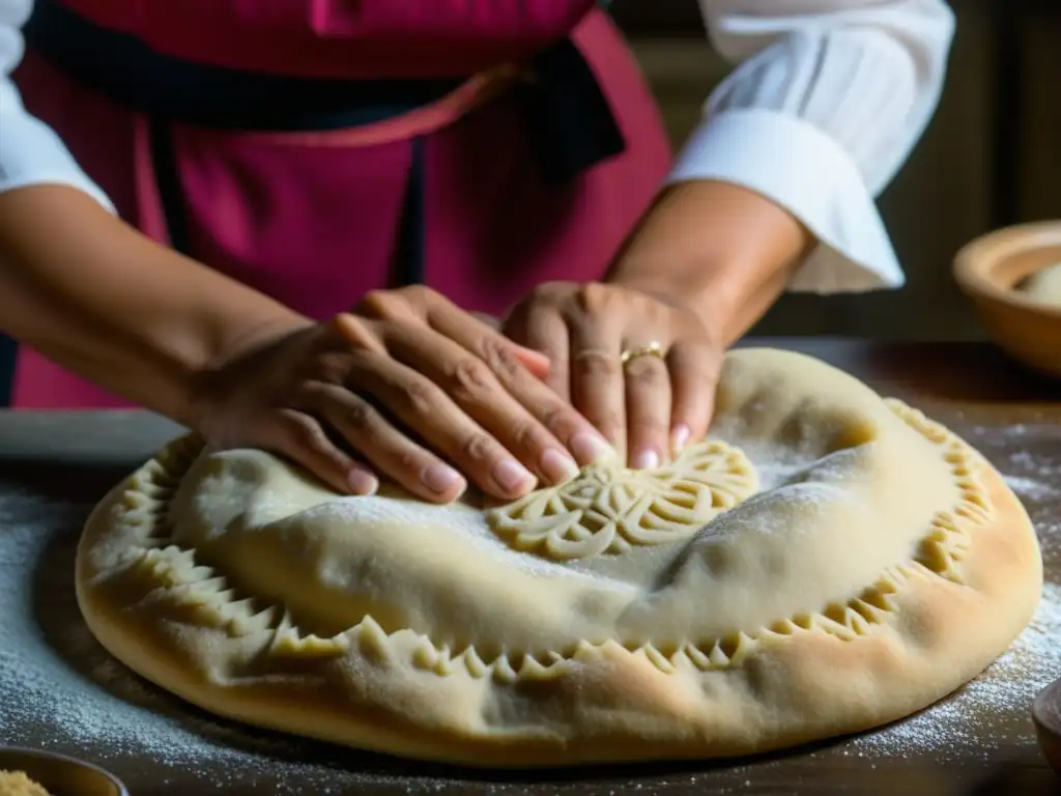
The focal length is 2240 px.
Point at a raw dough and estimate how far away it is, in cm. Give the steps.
Location: (581, 587)
Edges: (91, 617), (1034, 558)
Size in pixels = sqrt((1034 - 91)^2 + (617 - 558)^2) = 945 px
True size: about 41.0 cm
Depth = focal length * true size / size in pixels = 2240 * 41.0 / 945 = 97.2 cm
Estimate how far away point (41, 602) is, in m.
1.06
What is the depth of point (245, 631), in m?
0.97
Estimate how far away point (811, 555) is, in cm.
96.6
